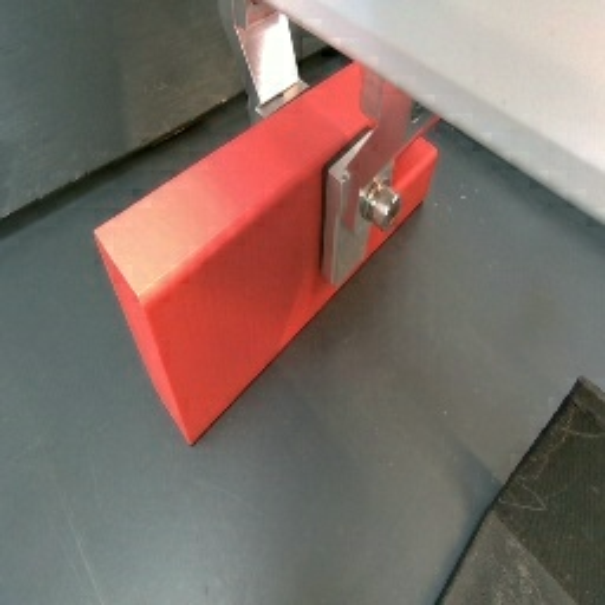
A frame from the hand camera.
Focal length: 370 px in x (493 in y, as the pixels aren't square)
the point at x=15, y=464 depth from viewpoint	126 mm
larger camera distance the point at x=20, y=228 or the point at x=79, y=532	The point at x=20, y=228
measured depth of the point at x=424, y=551	117 mm
